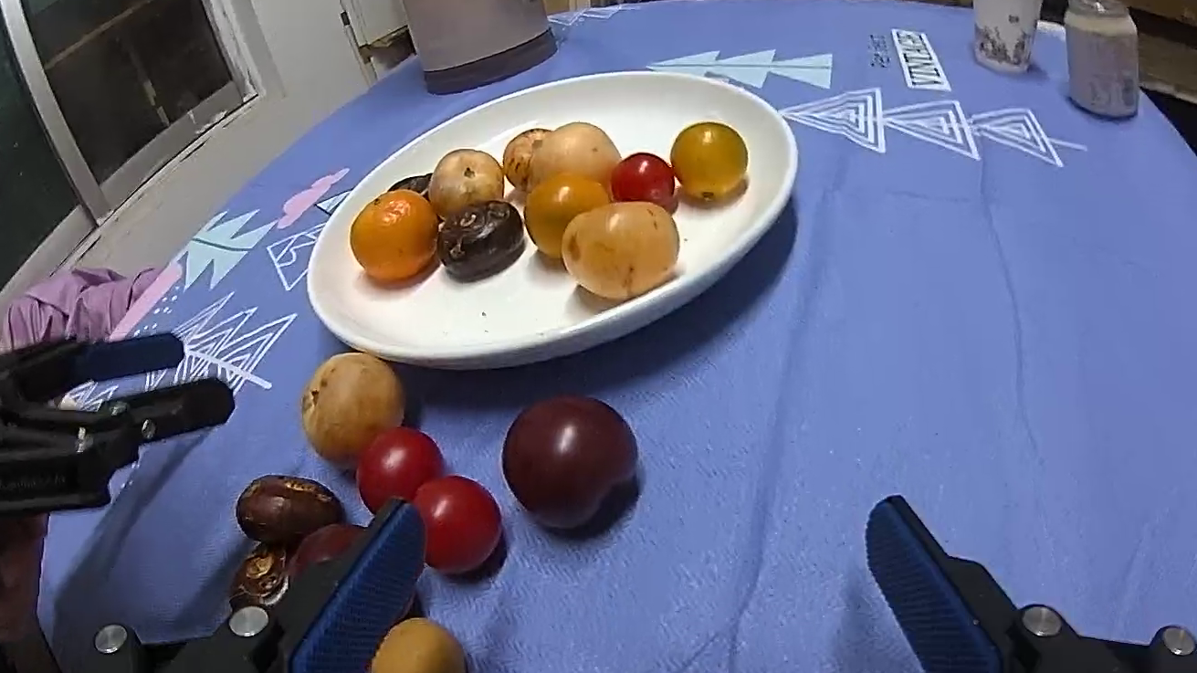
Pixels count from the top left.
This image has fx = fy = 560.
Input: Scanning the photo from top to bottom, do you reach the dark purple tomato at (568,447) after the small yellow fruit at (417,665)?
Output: No
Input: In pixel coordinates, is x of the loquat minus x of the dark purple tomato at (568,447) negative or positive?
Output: Negative
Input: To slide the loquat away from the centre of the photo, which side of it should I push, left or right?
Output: Right
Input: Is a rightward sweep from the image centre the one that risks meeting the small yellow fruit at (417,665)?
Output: No
